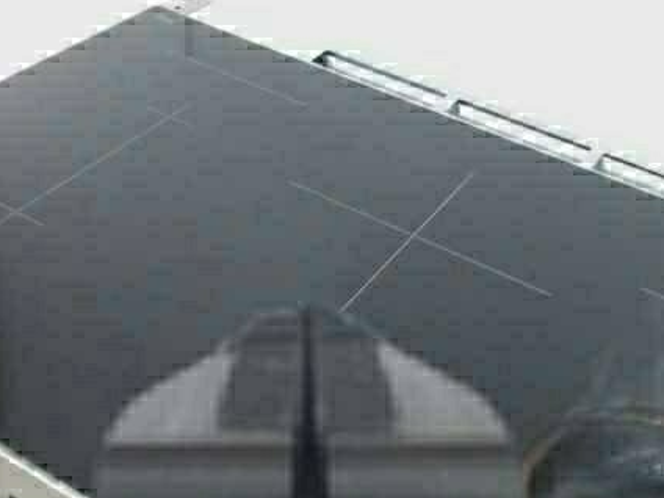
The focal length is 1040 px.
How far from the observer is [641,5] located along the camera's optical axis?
2.706 feet

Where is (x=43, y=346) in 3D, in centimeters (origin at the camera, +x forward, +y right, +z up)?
(64.3, -17.9, -6.1)

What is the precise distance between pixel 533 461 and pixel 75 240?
349mm

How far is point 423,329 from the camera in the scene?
693 millimetres

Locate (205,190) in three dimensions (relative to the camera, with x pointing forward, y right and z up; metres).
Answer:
(0.787, -0.095, 0.044)

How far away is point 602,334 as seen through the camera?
0.71 metres

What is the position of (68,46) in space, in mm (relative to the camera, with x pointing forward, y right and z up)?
(924, -232, 179)

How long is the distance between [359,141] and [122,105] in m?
0.20

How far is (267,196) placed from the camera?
2.589ft

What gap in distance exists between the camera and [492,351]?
68.5 centimetres

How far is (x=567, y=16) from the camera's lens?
85.8 centimetres

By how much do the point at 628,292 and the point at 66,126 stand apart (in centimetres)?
45.1

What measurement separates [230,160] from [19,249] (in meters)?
0.19

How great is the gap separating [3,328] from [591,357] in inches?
15.03

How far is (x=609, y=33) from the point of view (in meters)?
0.85

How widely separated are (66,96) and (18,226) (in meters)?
0.17

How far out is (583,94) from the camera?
88.9cm

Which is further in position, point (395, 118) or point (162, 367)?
point (395, 118)

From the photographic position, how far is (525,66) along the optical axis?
90.0cm

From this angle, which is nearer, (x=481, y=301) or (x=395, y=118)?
(x=481, y=301)

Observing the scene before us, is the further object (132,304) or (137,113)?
(137,113)
